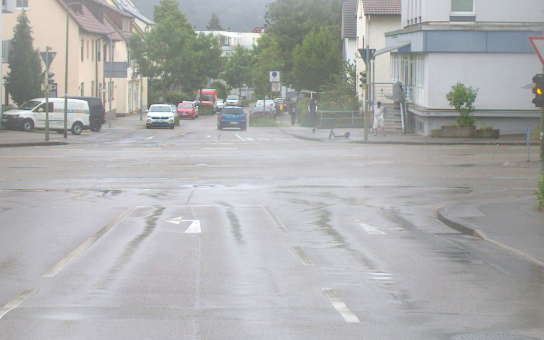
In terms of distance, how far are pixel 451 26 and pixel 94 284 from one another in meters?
53.8

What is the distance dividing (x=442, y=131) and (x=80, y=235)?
144 feet

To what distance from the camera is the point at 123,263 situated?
1775cm

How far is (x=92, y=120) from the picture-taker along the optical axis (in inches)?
3114

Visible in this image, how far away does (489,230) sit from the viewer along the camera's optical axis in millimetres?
24252

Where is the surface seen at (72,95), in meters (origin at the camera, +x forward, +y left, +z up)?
(78.45, 10.32, 3.81)

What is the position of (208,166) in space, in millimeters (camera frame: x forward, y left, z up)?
(49352, 2058, 96)

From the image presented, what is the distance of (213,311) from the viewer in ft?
43.5

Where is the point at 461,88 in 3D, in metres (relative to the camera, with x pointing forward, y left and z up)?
(68.50, -8.49, 3.62)

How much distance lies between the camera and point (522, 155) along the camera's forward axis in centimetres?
5335

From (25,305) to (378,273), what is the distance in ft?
16.7

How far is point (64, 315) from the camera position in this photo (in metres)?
12.7

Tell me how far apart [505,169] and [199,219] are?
22.7m

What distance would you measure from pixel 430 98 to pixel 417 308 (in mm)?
61074

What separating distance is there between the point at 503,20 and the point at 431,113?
6.69m

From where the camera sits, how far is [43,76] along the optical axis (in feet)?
261

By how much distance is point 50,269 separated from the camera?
1744cm

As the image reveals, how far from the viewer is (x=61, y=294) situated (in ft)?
47.4
